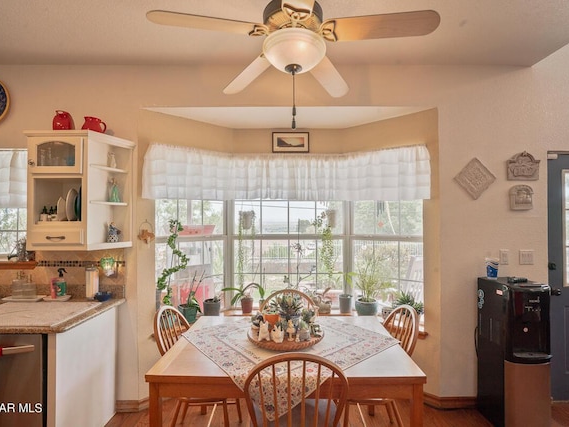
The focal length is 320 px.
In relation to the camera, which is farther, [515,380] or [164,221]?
[164,221]

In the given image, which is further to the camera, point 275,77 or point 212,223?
point 212,223

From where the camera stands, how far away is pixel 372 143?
2.98m

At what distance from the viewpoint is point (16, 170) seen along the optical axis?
8.62 feet

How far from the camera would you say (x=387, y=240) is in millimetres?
3037

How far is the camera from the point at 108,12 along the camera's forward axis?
192 centimetres

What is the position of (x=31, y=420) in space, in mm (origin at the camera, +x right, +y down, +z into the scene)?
(-1425, 1167, 1834)

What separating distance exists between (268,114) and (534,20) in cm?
191

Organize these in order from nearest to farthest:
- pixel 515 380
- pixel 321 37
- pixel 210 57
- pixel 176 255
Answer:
pixel 321 37, pixel 515 380, pixel 210 57, pixel 176 255

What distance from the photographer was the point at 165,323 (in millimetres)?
2270

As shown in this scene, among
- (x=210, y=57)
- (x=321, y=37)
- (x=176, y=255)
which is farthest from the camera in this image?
(x=176, y=255)

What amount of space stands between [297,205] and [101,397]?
2.24 meters

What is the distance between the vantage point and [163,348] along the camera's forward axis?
195 cm

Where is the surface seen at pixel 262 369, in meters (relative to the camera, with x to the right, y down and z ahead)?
(-0.09, 0.68, 1.39)

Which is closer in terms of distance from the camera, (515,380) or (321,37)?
(321,37)

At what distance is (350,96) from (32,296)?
2.90 meters

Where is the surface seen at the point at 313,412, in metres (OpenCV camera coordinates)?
(0.15, 1.02, 1.64)

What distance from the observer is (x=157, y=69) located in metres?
2.60

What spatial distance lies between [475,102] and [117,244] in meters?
3.00

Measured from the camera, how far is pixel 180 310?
9.28 ft

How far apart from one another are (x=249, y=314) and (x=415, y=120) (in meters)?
2.28

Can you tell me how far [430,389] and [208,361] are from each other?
1879mm

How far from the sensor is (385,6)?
5.91 ft
